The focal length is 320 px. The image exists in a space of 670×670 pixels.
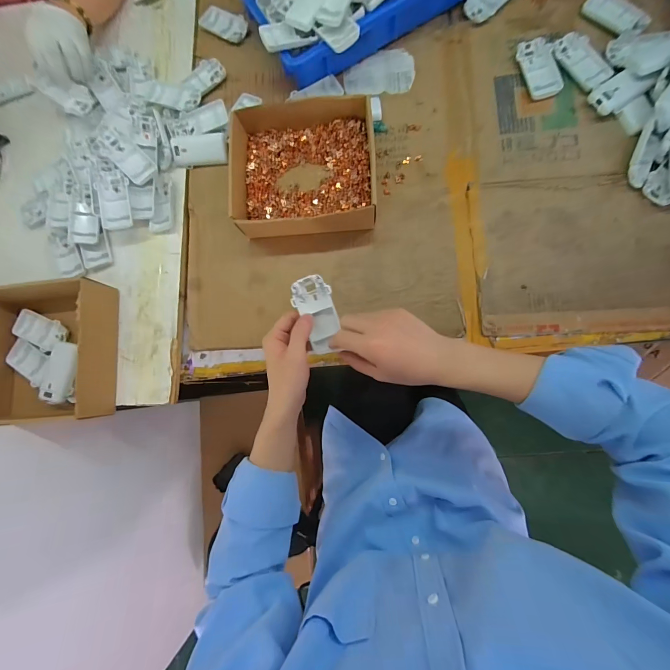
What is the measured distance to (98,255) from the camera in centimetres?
52.9

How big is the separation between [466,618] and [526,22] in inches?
30.31

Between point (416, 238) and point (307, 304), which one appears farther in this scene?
point (416, 238)

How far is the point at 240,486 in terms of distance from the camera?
1.276ft

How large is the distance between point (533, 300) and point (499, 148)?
0.235m

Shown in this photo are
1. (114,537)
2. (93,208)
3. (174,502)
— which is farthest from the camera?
(174,502)

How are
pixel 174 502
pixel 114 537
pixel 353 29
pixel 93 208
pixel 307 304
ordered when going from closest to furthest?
pixel 307 304 < pixel 353 29 < pixel 93 208 < pixel 114 537 < pixel 174 502

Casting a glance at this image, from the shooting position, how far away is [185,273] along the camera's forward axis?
0.525 metres

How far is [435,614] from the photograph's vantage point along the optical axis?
271 millimetres

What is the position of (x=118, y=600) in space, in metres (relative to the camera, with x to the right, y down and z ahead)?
(-0.417, 0.512, 0.618)

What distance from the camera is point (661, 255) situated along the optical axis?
0.445m

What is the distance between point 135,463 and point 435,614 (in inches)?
25.74

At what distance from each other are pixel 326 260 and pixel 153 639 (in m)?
0.828

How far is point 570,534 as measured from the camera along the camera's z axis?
1.013 meters

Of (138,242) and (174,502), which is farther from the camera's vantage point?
(174,502)

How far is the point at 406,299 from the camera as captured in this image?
483mm

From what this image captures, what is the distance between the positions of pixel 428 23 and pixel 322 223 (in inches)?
15.76

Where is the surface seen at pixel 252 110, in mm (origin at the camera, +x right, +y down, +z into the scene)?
(-124, -337, 481)

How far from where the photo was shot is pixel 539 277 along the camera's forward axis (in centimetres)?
45.9

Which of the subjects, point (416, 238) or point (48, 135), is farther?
point (48, 135)

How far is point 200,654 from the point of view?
287 millimetres

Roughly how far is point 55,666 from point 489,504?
2.376 ft

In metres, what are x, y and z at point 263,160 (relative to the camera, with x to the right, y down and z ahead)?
(-0.115, -0.279, 0.510)
